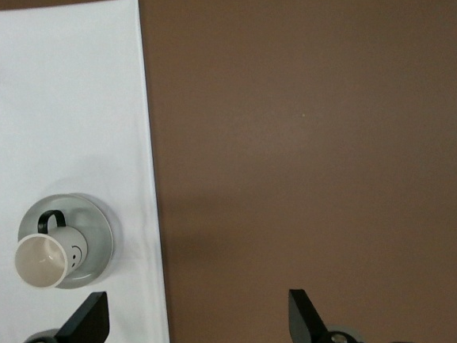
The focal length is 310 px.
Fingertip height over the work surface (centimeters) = 41
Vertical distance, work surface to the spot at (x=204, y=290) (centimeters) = 0
